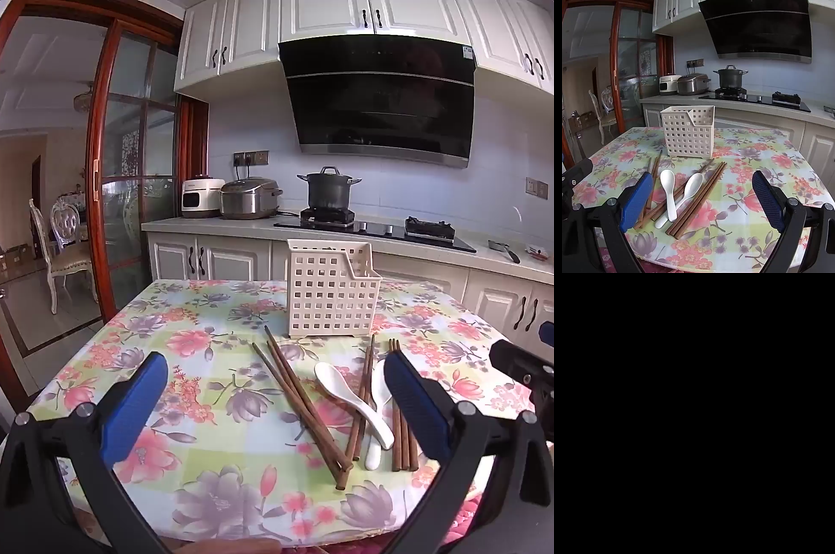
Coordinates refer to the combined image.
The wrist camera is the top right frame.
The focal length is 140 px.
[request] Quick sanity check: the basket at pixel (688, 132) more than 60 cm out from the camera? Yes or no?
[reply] no
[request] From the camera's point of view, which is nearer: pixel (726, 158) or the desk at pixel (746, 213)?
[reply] The desk at pixel (746, 213) sits closer.
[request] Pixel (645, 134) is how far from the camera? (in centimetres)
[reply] 65.1 cm, roughly.
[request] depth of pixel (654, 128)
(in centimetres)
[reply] Maybe 71.3 cm.
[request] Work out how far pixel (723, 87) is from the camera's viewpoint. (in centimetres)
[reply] It's roughly 106.0 cm from the lens.
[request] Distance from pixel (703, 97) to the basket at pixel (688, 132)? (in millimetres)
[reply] Approximately 696 mm.
